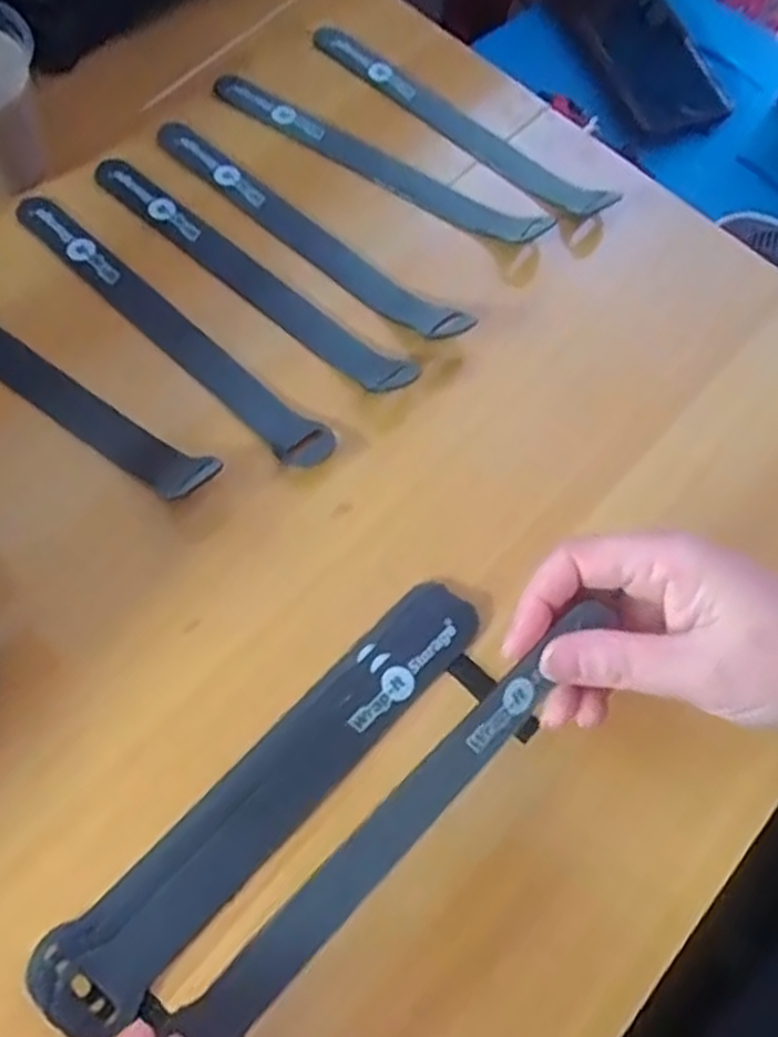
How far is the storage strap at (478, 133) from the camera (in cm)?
45.2
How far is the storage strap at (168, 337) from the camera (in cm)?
38.1
